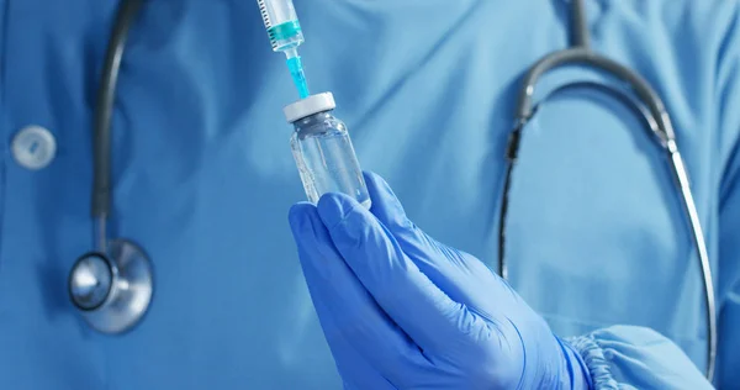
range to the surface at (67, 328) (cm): 60.4
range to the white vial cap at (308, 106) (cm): 49.4
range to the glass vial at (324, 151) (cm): 54.6
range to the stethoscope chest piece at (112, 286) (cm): 58.4
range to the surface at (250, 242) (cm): 59.5
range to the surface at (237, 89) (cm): 61.0
